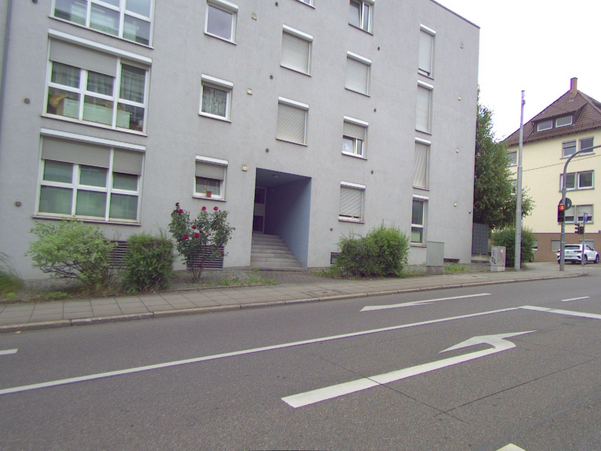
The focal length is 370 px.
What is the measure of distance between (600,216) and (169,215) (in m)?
36.2

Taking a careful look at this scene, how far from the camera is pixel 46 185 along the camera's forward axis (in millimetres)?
10393

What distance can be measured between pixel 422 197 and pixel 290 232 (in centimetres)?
742

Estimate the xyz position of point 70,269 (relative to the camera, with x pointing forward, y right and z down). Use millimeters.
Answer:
(10531, -6701, 1234)

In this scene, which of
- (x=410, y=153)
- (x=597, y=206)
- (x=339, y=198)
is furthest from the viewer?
(x=597, y=206)

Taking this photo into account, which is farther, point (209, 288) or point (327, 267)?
point (327, 267)

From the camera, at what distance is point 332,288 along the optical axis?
33.8ft

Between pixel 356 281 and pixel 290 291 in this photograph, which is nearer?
pixel 290 291

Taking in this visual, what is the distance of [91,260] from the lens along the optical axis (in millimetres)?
8699

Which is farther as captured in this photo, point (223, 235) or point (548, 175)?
point (548, 175)

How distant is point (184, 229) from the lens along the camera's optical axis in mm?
10663

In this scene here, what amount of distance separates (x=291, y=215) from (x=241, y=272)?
435 cm

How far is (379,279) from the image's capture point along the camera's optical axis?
12.1 meters

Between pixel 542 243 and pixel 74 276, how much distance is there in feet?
128

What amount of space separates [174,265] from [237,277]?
7.76 feet

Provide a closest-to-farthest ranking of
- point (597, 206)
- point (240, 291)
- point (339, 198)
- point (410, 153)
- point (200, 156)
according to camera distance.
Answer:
point (240, 291)
point (200, 156)
point (339, 198)
point (410, 153)
point (597, 206)

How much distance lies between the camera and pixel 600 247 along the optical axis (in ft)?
105

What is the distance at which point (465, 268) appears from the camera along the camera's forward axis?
633 inches

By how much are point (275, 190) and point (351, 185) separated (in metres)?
3.62

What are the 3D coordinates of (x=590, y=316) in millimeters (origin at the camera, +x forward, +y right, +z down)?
(7077, 5421, 1638)

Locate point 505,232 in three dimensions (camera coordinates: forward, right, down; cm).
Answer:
(1894, 1031, 34)

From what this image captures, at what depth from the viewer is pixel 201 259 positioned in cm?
1094

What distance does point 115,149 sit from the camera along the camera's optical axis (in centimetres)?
1127
